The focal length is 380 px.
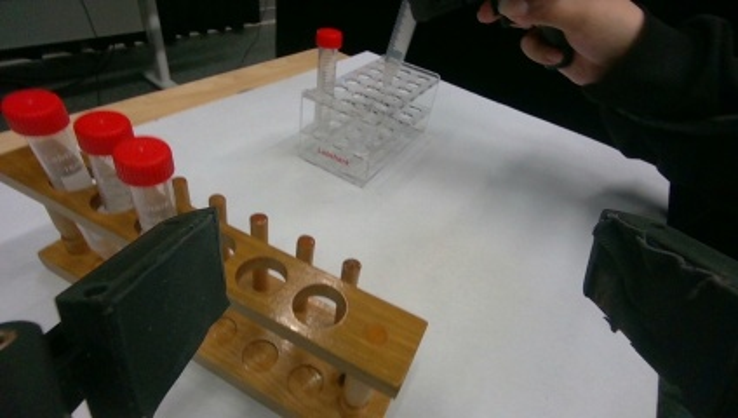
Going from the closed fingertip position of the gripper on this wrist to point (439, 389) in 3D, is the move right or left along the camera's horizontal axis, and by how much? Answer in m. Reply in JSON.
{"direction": "right", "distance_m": 0.034}

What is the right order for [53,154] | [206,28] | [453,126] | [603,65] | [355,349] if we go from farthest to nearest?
[206,28], [453,126], [603,65], [53,154], [355,349]

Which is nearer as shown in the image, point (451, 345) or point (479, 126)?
point (451, 345)

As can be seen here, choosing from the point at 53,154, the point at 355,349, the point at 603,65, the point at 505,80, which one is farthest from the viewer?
the point at 505,80

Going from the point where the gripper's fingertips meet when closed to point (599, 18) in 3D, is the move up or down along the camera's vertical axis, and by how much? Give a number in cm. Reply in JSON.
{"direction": "up", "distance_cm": 15.0}

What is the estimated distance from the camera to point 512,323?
0.28 meters

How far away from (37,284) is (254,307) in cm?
18.7

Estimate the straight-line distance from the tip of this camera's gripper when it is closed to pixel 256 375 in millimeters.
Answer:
142

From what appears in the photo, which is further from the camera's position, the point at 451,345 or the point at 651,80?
the point at 651,80

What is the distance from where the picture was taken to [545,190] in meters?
0.42

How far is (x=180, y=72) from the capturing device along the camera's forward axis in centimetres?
187.3

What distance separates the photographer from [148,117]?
1.461 ft

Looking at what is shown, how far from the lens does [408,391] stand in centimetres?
22.7

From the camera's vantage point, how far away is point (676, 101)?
0.983 ft

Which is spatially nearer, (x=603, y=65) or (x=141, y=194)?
(x=141, y=194)

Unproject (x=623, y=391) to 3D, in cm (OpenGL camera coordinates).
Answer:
(16.7, -11.9, -24.6)

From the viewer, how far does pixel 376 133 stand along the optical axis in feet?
1.12

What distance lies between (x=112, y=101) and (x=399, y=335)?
5.994ft

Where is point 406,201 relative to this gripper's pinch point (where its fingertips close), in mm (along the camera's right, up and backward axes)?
(27, 16, -254)

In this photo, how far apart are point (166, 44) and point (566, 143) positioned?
2.28m

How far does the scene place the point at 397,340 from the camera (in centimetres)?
15.6

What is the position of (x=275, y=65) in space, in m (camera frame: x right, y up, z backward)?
(-0.153, 0.237, -0.619)

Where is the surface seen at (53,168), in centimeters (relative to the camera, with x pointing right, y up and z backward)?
(-15.0, 2.0, -17.8)

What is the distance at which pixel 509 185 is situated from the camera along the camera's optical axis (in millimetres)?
416

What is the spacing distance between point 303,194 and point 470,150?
223mm

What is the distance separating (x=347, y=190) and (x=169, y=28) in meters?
2.26

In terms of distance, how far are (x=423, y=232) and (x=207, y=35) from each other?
8.108 ft
